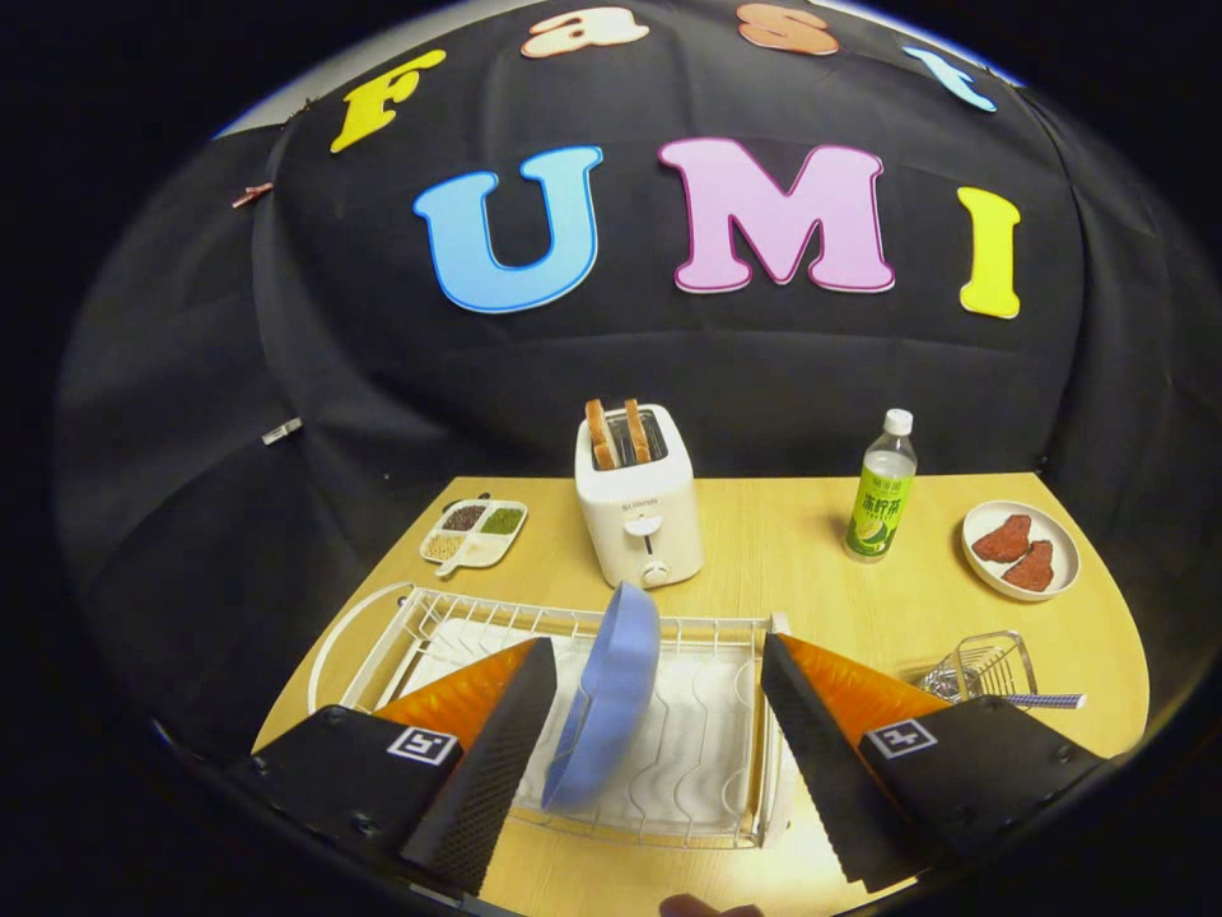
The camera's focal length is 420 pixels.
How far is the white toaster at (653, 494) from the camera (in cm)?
42.7
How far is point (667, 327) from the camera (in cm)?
58.9
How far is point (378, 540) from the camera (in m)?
0.843
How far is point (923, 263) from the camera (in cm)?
48.7
